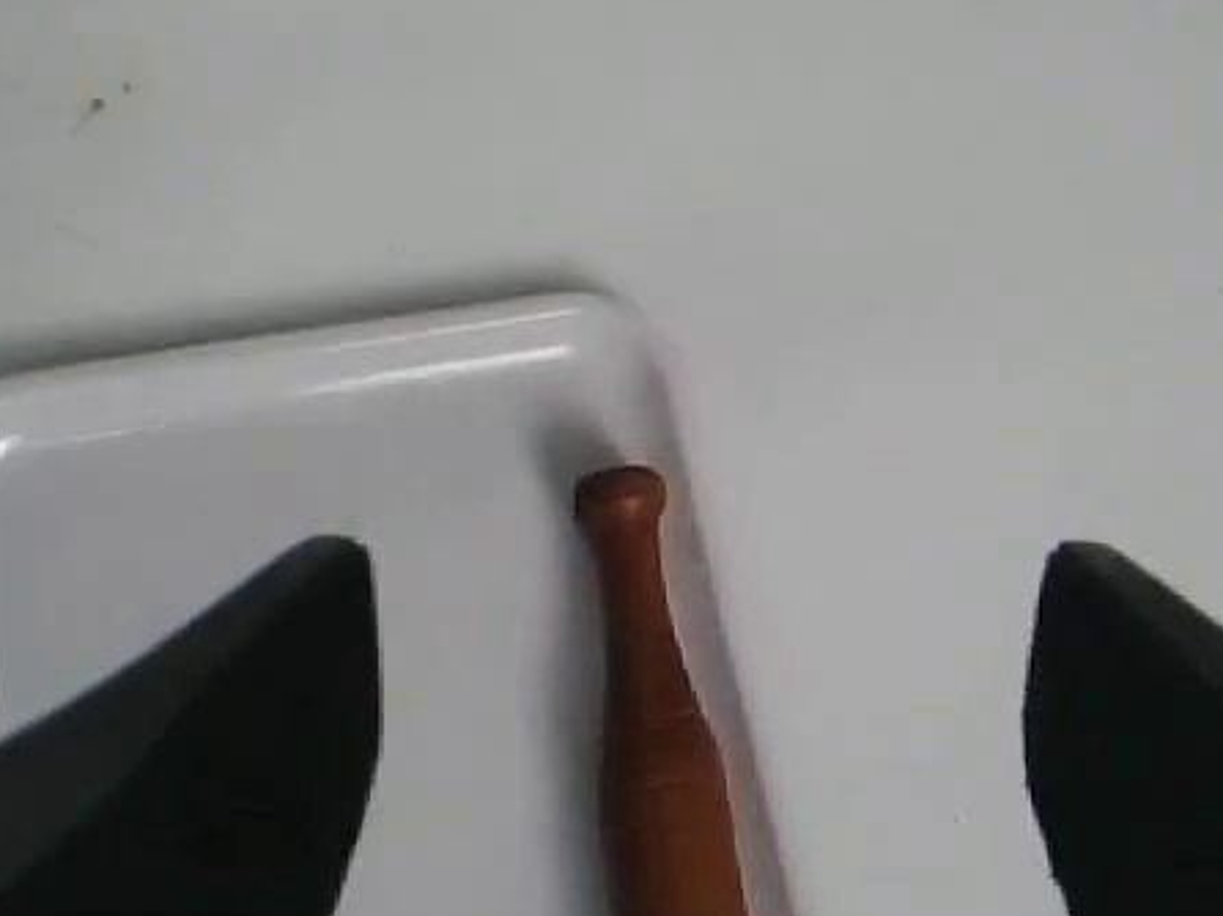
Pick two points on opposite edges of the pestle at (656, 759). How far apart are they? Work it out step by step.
Real span ≈ 2.8 cm
Endpoints: (602, 768), (716, 750)
Span in the image = sqrt((716 - 602)^2 + (768 - 750)^2) = 115 px
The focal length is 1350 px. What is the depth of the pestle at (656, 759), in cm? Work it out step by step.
Distance = focal length * real span / span in the image = 1350 * 2.8 / 115 = 32.9 cm
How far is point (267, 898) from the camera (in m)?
0.09
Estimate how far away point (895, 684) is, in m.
0.38
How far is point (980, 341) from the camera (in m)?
0.42
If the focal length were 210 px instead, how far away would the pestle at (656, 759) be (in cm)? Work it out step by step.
Distance = focal length * real span / span in the image = 210 * 2.8 / 115 = 5.1 cm
